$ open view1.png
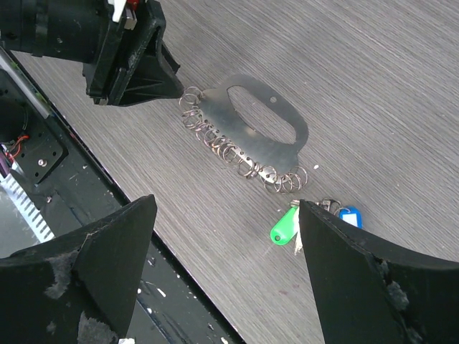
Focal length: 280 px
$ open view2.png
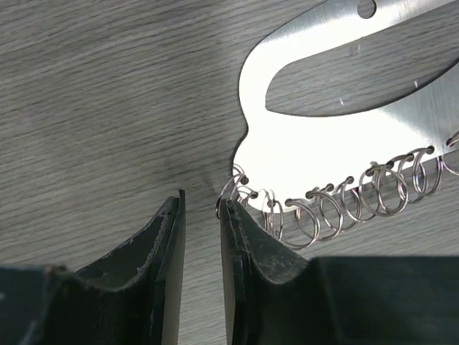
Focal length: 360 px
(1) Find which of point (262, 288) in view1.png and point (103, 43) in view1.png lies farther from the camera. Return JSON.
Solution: {"value": "point (262, 288) in view1.png"}
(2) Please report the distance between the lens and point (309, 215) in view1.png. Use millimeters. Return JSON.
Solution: {"value_mm": 131}
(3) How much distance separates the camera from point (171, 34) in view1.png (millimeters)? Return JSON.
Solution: {"value_mm": 363}
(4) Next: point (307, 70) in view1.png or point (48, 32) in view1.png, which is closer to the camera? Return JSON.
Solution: {"value": "point (48, 32) in view1.png"}
